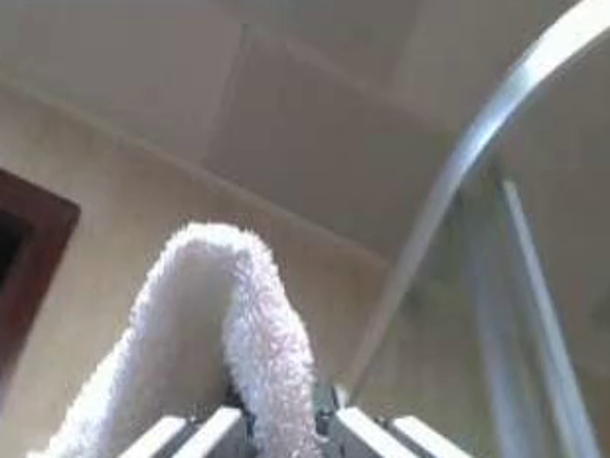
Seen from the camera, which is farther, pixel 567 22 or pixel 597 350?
pixel 597 350

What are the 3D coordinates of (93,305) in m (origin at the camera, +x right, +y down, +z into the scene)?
(-0.362, 0.097, 1.070)

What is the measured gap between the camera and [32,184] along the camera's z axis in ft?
3.73

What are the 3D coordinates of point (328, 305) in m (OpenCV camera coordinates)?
(0.044, 0.114, 1.317)

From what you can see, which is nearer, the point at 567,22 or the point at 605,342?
the point at 567,22

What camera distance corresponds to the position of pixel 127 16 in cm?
122.1

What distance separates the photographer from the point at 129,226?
1210 millimetres

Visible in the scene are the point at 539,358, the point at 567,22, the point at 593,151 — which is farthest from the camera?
the point at 593,151

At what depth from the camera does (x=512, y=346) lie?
74.1cm

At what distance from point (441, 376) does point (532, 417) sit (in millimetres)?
222

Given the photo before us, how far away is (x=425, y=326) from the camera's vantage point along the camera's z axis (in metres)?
0.98

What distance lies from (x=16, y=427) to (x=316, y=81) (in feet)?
2.36

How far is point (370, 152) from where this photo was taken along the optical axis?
4.362ft

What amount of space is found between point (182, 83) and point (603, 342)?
99.0 cm

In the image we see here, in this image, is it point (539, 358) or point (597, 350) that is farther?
point (597, 350)

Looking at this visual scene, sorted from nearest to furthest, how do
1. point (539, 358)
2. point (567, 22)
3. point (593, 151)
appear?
point (539, 358) < point (567, 22) < point (593, 151)

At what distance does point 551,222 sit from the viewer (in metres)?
1.33

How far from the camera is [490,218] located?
88.9 cm

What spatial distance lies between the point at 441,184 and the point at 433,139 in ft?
1.17

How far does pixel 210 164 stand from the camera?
4.460 feet

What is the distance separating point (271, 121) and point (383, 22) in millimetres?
269

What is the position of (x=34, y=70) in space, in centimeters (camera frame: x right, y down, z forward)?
(-56.5, -24.9, 128.0)

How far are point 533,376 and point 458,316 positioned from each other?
0.19 metres
